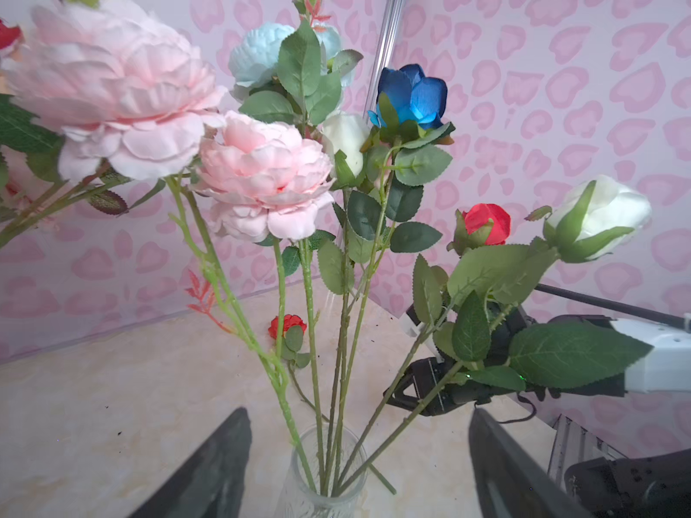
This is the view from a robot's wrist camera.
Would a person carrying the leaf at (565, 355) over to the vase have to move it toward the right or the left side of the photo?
left
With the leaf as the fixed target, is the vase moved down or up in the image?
up
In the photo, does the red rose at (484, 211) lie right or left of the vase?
right
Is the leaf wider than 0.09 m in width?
no
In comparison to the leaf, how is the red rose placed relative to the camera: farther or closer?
farther
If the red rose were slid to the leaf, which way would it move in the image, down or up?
down
